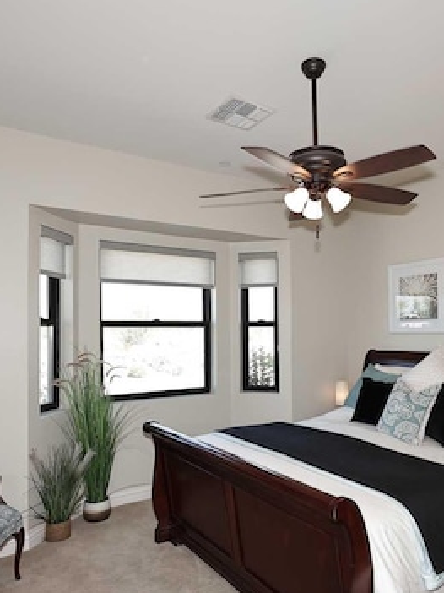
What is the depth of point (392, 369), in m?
4.41
